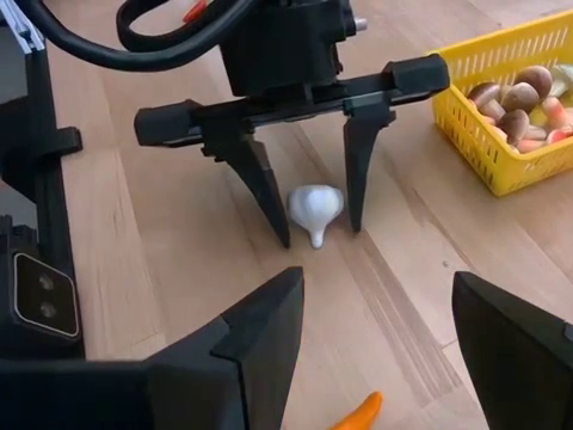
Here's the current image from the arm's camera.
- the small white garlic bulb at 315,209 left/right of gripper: Left
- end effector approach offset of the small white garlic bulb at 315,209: 5.0 in
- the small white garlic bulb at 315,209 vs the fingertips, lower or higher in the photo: Higher
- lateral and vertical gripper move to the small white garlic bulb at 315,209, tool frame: 1.1 in left and 0.9 in down
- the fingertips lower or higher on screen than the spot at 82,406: Higher
